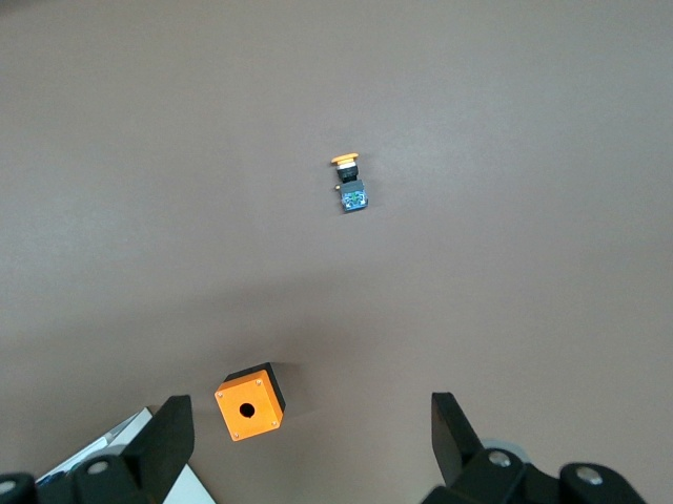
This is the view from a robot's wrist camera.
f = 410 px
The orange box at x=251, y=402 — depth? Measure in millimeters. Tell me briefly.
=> The z-distance from the camera to the orange box at x=251, y=402 is 565 mm.
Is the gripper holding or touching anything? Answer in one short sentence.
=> No, the gripper is open and isn't holding anything.
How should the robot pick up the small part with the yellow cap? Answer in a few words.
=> Grip it gently by its sides.
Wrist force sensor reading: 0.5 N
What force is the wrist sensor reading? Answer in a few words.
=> 0.5 N
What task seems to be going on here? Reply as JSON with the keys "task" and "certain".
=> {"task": "picking up a push button to fit it into the hole in a small box", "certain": false}
